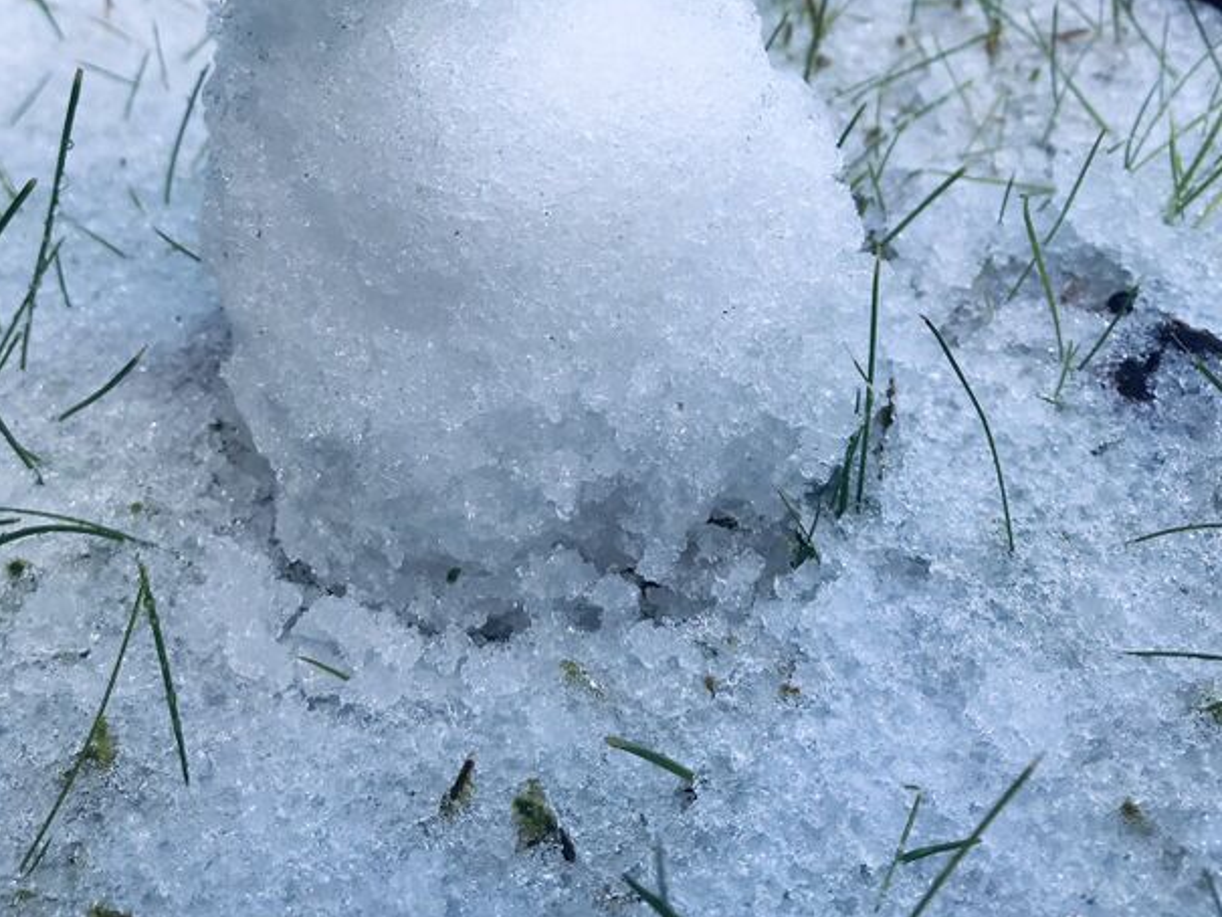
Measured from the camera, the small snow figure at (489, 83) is 14in away.
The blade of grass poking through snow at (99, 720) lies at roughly 14in from the camera.
